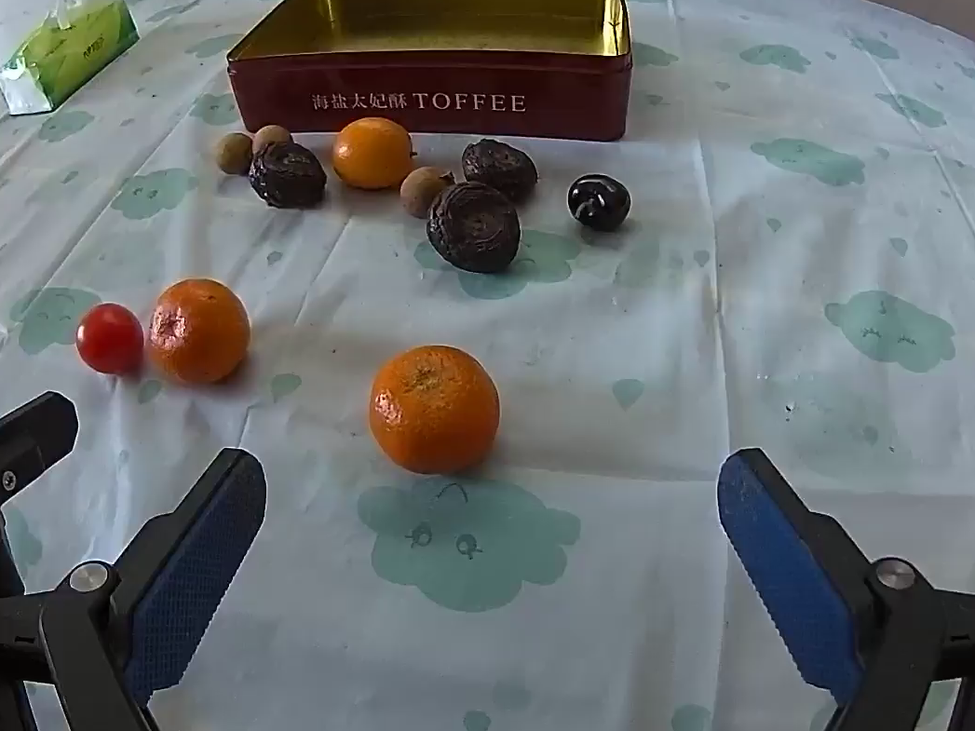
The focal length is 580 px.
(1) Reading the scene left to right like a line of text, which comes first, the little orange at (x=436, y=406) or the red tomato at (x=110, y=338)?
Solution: the red tomato
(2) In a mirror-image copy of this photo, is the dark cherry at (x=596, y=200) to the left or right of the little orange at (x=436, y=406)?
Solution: left
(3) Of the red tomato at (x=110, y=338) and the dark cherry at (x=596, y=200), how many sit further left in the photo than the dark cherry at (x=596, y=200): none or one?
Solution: one
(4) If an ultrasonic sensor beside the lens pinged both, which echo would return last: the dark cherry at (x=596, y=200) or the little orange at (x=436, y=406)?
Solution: the dark cherry
